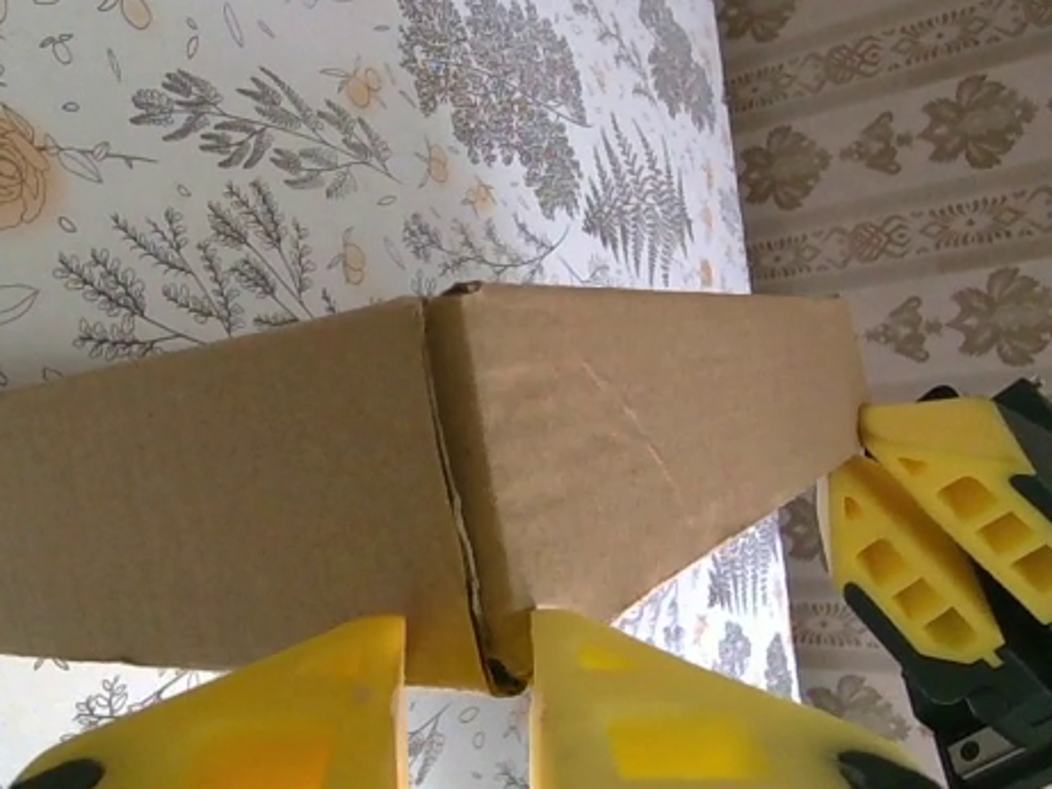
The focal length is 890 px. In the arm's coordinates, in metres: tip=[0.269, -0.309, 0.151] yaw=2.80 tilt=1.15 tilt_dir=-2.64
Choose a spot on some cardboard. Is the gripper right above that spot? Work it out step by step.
Cardboard: at (462, 459)
Spot straight below the gripper: (198, 651)
Gap right in the picture ≈ -0.003 m
Gap up in the picture ≈ 0.020 m
Picture right, in the arm's axes = (cos(yaw), sin(yaw)) = (cos(2.80), sin(2.80)) = (-0.942, 0.335)
Picture up, in the arm's axes = (-sin(yaw), cos(yaw)) = (-0.335, -0.942)
Move = gap right × picture right + gap up × picture up = -0.003 × (-0.942, 0.335) + 0.020 × (-0.335, -0.942) = (-0.004, -0.020) m
New position = tip + move = (0.269, -0.309) + (-0.004, -0.020) = (0.265, -0.329) m
Distance to move = √((-0.004)² + (-0.020)²) = 0.02040 m
Lined up (within 0.02 m)? 0.02040 ≥ 0.02, so no
